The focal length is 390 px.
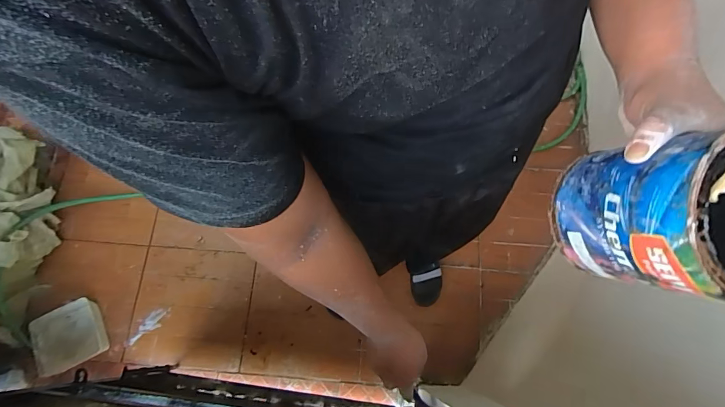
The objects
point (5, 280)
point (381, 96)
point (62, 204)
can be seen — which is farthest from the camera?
point (62, 204)

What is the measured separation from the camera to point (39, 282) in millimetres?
1376

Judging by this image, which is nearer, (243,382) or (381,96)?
(381,96)

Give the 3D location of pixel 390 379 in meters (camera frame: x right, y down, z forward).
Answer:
(0.040, 0.253, 0.562)

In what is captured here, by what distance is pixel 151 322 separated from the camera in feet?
4.499

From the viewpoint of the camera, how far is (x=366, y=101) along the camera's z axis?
23.9cm

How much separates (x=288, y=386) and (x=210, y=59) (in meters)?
1.347

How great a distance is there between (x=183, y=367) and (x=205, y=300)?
22.7cm

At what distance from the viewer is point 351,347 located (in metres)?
1.346

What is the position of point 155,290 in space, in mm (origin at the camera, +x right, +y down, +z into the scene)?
(-751, 314, 1416)

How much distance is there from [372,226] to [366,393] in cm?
97.5

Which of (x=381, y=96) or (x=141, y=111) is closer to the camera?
(x=141, y=111)

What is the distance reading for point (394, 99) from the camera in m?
0.243

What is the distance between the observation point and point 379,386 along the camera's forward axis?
132.1 centimetres

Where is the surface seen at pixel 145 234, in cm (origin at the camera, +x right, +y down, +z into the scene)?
(-81.7, 11.8, 146.9)

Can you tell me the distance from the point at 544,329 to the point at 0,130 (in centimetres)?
195.0

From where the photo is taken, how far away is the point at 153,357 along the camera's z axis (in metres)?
1.333

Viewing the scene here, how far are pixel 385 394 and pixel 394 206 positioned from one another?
1.025 metres

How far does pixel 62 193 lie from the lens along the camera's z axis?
4.846ft

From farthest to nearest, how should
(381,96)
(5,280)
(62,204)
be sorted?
(62,204) > (5,280) > (381,96)

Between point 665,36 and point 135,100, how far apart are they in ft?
1.226

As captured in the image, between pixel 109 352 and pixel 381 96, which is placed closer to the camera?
pixel 381 96

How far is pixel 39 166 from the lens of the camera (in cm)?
142.5
